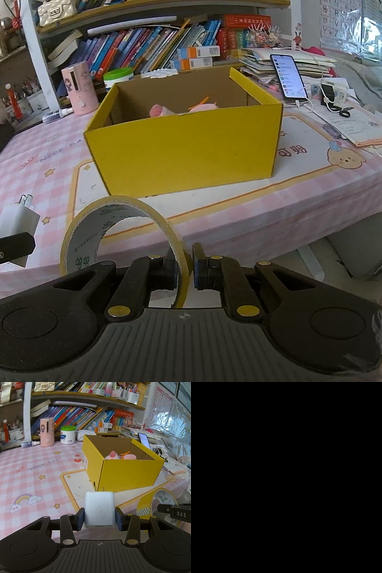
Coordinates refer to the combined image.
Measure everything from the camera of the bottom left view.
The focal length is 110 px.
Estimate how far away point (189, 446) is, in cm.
205.7
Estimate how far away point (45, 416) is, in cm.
56.5
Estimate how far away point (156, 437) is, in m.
0.740
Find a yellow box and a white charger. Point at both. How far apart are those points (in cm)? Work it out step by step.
Yellow box: at (128, 473), depth ≈ 31.3 cm
White charger: at (99, 510), depth ≈ 13.8 cm
Offset in the image plane ≈ 10.3 cm
Depth offset = 31.3 − 13.8 = 17.5 cm
Straight-line distance = √(offset in the image plane² + depth offset²) = √(10.3² + 17.5²) = 20.3 cm
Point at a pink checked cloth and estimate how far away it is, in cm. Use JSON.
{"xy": [19, 477], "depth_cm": 32.8}
